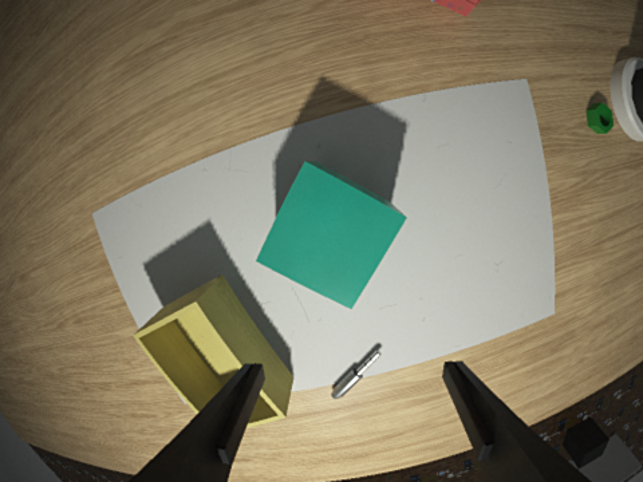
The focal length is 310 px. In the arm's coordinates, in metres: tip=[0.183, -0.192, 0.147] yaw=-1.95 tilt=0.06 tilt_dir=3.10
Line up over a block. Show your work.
Block: pixel (330, 234)
Where the gripper would land: (348, 257)
Gap right in the image ≈ -0.010 m
Gap up in the image ≈ 0.013 m
Image right, in the arm's axes = (cos(yaw), sin(yaw)) = (cos(-1.95), sin(-1.95)) = (-0.370, -0.929)
Image up, in the arm's axes = (-sin(yaw), cos(yaw)) = (0.929, -0.370)
Move = gap right · image right + gap up · image up = -0.010 · (-0.370, -0.929) + 0.013 · (0.929, -0.370) = (0.016, 0.004) m
Target = tip + move = (0.183, -0.192) + (0.016, 0.004) = (0.199, -0.188) m
Distance to move = √(0.016² + 0.004²) = 0.016 m
Lined up before moving (within 0.02 m)? 0.016 < 0.02, so yes
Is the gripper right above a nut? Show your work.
Nut: pixel (604, 117)
Where the gripper would land: (348, 257)
Gap right in the image ≈ 0.239 m
Gap up in the image ≈ 0.113 m
Image right, in the arm's axes = (cos(yaw), sin(yaw)) = (cos(-1.95), sin(-1.95)) = (-0.370, -0.929)
Image up, in the arm's axes = (-sin(yaw), cos(yaw)) = (0.929, -0.370)
Move = gap right · image right + gap up · image up = 0.239 · (-0.370, -0.929) + 0.113 · (0.929, -0.370) = (0.017, -0.264) m
Target = tip + move = (0.183, -0.192) + (0.017, -0.264) = (0.200, -0.456) m
Distance to move = √(0.017² + (-0.264)²) = 0.265 m
Lined up (within 0.02 m)? 0.265 ≥ 0.02, so no
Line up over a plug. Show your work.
Plug: pixel (354, 376)
Where the gripper would land: (348, 257)
Gap right in the image ≈ 0.004 m
Gap up in the image ≈ -0.128 m
Image right, in the arm's axes = (cos(yaw), sin(yaw)) = (cos(-1.95), sin(-1.95)) = (-0.370, -0.929)
Image up, in the arm's axes = (-sin(yaw), cos(yaw)) = (0.929, -0.370)
Move = gap right · image right + gap up · image up = 0.004 · (-0.370, -0.929) + (-0.128) · (0.929, -0.370) = (-0.120, 0.044) m
Target = tip + move = (0.183, -0.192) + (-0.120, 0.044) = (0.063, -0.148) m
Distance to move = √((-0.120)² + 0.044²) = 0.128 m
Lined up before moving (within 0.02 m)? 0.128 ≥ 0.02, so no
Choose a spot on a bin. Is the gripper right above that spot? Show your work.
Bin: pixel (204, 358)
Where the gripper would land: (348, 257)
Gap right in the image ≈ -0.140 m
Gap up in the image ≈ -0.119 m
Image right, in the arm's axes = (cos(yaw), sin(yaw)) = (cos(-1.95), sin(-1.95)) = (-0.370, -0.929)
Image up, in the arm's axes = (-sin(yaw), cos(yaw)) = (0.929, -0.370)
Move = gap right · image right + gap up · image up = -0.140 · (-0.370, -0.929) + (-0.119) · (0.929, -0.370) = (-0.059, 0.174) m
Target = tip + move = (0.183, -0.192) + (-0.059, 0.174) = (0.124, -0.018) m
Distance to move = √((-0.059)² + 0.174²) = 0.184 m
Lined up (within 0.02 m)? 0.184 ≥ 0.02, so no
